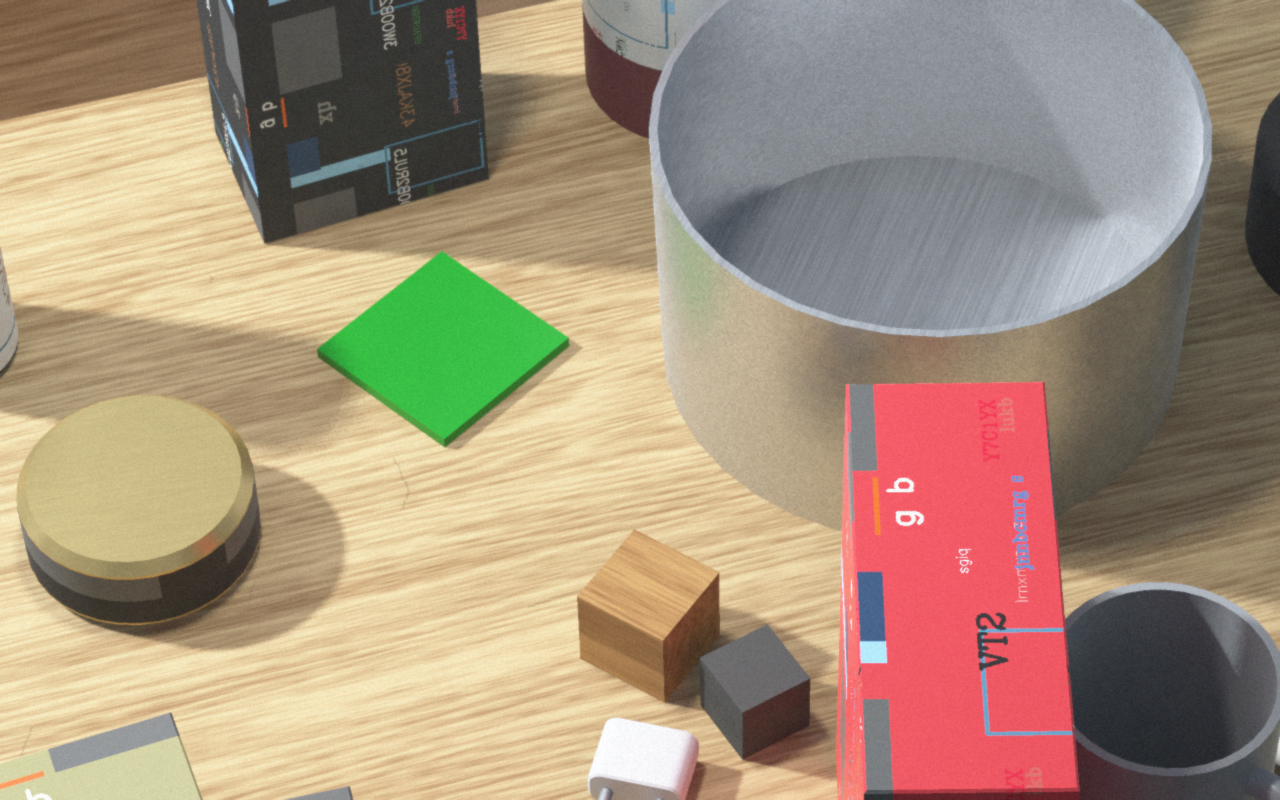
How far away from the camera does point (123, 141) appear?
1.607 m

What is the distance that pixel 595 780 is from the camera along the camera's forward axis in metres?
1.384

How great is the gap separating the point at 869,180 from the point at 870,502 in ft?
1.233

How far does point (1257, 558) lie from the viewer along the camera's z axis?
145.7cm

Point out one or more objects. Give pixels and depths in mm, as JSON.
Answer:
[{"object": "tile", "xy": [443, 348], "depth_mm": 1525}, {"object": "box", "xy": [952, 598], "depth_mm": 1197}]

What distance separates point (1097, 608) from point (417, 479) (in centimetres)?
28.9

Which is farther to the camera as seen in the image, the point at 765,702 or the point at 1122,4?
the point at 1122,4

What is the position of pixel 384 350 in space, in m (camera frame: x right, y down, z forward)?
(-0.096, -0.019, 1.525)

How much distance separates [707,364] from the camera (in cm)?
145.3

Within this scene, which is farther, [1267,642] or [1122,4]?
[1122,4]

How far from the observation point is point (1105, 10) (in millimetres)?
1492

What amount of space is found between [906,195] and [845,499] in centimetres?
32.2

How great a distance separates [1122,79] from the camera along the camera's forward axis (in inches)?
59.31

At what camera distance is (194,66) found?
2787mm

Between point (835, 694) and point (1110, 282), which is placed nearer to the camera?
point (835, 694)

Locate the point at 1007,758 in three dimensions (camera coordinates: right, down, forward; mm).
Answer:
(105, 103, 1159)

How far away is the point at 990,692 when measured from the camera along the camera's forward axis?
3.854 feet

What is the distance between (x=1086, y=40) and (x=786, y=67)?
4.48 inches
